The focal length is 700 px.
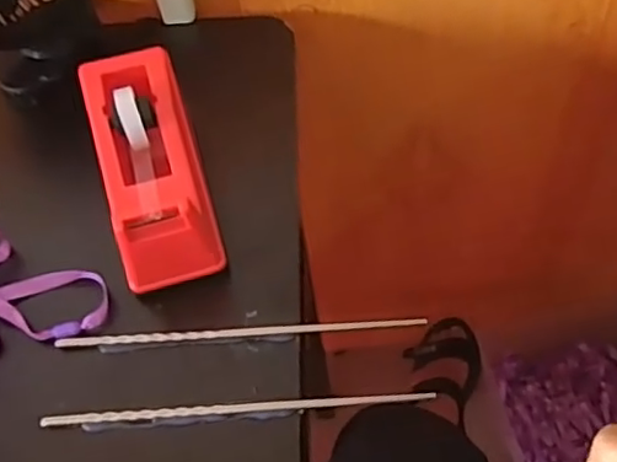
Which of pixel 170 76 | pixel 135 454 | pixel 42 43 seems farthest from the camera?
pixel 42 43

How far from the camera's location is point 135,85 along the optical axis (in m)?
0.47

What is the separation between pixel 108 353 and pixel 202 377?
0.06 m

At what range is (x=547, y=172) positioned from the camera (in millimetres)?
890

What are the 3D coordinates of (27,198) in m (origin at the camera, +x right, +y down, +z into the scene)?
(-0.219, -0.025, 0.583)

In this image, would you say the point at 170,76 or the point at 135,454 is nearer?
the point at 135,454

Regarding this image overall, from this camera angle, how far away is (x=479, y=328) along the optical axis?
1.11 m

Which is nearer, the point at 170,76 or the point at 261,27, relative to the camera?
the point at 170,76

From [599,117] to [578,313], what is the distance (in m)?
0.42

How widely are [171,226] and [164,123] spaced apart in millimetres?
80

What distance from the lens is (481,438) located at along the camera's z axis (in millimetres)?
1124

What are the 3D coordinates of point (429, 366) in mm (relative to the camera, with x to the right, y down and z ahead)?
(171, 192, 969)

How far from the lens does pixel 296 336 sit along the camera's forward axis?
43.1cm

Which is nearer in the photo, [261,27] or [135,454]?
[135,454]

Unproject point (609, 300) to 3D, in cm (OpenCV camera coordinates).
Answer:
(47.2, 11.0, 105.7)

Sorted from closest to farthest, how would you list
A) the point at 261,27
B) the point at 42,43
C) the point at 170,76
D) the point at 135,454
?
the point at 135,454 < the point at 170,76 < the point at 42,43 < the point at 261,27

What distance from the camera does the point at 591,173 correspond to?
34.50 inches

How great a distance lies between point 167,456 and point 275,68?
15.21 inches

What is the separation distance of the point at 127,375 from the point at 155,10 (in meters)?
0.32

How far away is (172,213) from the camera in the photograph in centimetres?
41.4

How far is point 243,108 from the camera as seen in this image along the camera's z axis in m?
0.67

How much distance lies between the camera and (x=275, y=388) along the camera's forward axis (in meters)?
0.41

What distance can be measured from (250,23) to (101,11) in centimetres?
12.4
